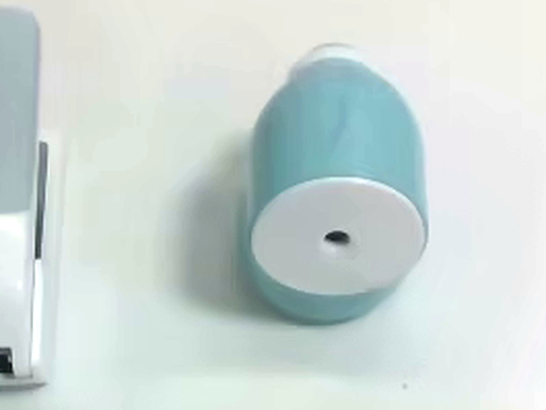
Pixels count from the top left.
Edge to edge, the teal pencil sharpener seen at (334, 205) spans 5.8 centimetres.
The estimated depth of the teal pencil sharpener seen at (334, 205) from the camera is 41.2 centimetres.
